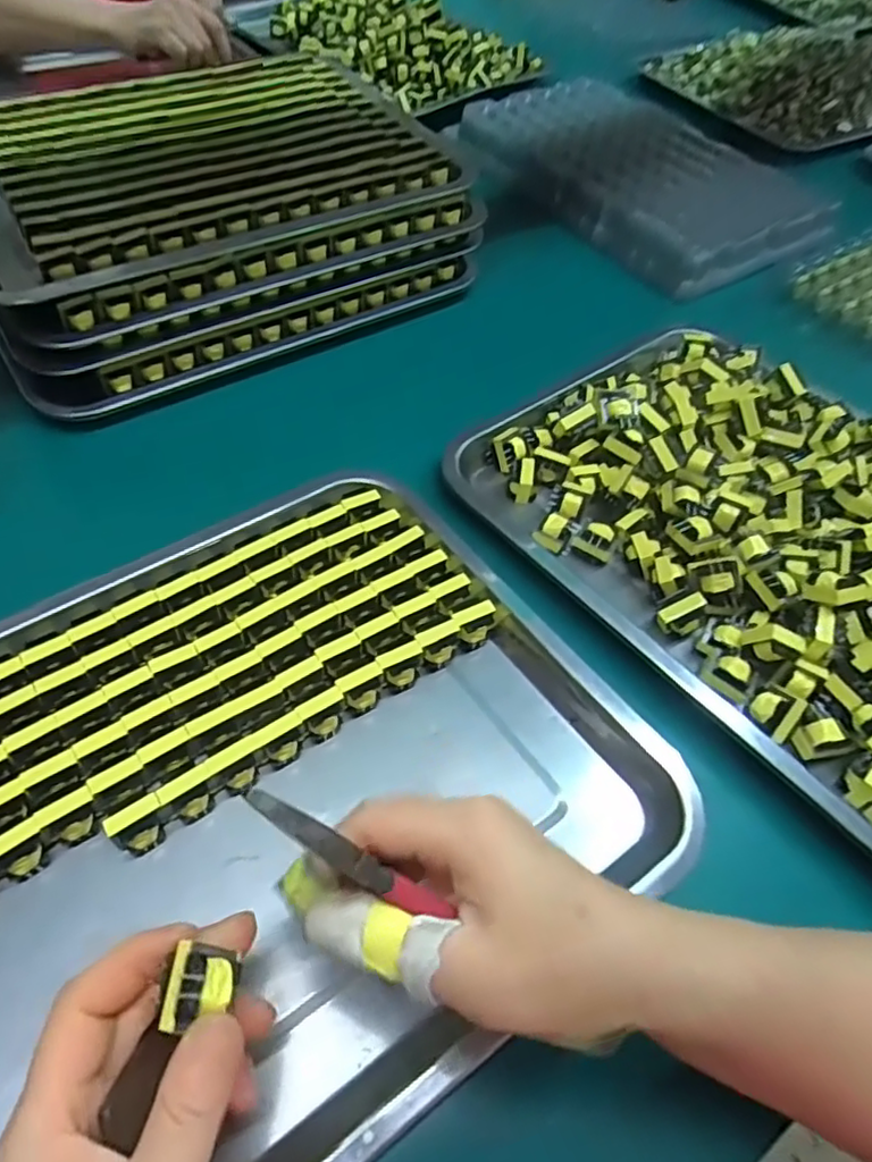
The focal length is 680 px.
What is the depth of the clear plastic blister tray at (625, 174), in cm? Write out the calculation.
Opposite edges: (473, 103), (777, 261)
True span ≈ 34.6 cm
Span in the image = √((777 - 473)² + (261 - 103)²) = 343 px
Distance = focal length × true span / span in the image = 680 × 34.6 / 343 = 68.6 cm
